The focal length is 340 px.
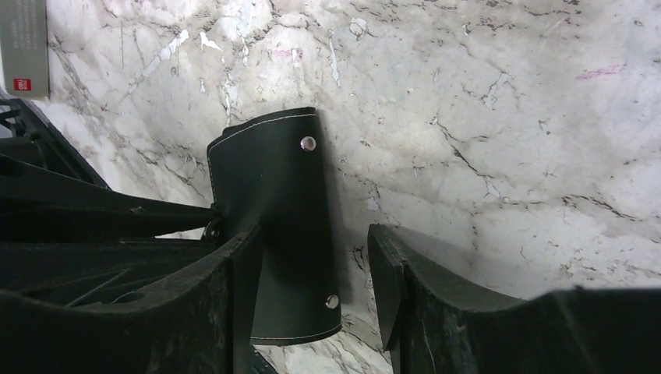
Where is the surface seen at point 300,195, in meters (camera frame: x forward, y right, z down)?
(0.151, -0.015, 0.003)

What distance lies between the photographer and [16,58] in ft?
1.015

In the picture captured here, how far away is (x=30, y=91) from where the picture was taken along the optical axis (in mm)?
332

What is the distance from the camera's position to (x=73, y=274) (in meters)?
0.120

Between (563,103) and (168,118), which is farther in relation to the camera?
(168,118)

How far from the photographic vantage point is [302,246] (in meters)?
0.153

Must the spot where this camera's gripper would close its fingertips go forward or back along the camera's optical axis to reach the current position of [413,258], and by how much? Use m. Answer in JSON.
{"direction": "back", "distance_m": 0.048}

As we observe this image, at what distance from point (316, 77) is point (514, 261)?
0.110 meters

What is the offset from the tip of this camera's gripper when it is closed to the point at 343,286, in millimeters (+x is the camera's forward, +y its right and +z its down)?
(25, 12, 32)

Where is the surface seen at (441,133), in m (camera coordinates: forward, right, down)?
(0.125, 0.040, -0.021)

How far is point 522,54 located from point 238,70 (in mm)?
134

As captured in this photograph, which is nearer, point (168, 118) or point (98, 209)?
point (98, 209)

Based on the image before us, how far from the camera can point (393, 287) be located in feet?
0.338

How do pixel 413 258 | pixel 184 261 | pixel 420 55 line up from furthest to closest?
pixel 184 261 → pixel 420 55 → pixel 413 258

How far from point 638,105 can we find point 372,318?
13.2cm

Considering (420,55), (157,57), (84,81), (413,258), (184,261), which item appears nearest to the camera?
(413,258)

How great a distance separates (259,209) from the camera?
0.155m

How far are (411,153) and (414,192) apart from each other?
0.016m

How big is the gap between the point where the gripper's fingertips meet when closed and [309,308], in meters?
0.039

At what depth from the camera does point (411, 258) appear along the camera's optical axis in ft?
0.332

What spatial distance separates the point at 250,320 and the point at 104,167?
27.4 cm

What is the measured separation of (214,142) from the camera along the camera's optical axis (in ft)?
0.557

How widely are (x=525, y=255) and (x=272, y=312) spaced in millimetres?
111

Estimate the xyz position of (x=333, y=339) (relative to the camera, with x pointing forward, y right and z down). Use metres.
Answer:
(0.188, 0.000, 0.084)

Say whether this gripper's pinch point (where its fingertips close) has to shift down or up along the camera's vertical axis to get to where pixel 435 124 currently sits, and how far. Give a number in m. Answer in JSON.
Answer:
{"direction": "up", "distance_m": 0.043}

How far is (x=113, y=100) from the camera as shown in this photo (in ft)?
0.884

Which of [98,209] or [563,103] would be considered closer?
[563,103]
